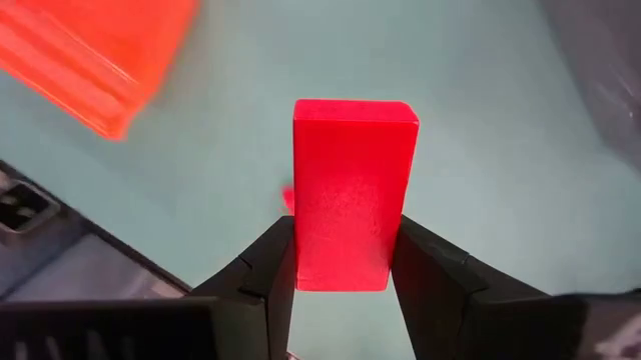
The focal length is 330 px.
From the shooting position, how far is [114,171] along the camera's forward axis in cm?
29.4

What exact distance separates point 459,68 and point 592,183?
126 millimetres

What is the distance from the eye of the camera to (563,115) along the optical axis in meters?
0.208

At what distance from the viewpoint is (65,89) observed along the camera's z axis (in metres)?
0.209

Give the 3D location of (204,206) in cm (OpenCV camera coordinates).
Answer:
(-10.3, 2.4, 29.5)

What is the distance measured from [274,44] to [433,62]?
10.4 cm

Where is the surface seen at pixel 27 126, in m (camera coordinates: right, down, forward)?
(-0.258, -0.047, 0.287)

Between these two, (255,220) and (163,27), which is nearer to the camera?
(163,27)

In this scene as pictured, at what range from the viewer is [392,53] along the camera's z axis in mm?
209

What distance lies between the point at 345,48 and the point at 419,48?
4.7 centimetres

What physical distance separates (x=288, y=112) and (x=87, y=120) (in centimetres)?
13.0

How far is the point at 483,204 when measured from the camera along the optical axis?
0.246 m

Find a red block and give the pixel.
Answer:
(353, 193)

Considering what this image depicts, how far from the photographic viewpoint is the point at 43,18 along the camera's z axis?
0.762ft

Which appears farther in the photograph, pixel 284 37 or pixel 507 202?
pixel 507 202

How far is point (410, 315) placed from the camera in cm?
8.7

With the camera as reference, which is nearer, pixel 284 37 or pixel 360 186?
pixel 360 186

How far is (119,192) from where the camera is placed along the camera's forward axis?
0.305m
